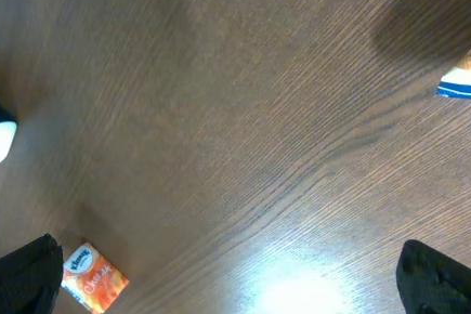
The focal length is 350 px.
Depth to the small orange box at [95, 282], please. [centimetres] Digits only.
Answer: 43.0
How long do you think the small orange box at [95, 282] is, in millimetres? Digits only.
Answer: 75
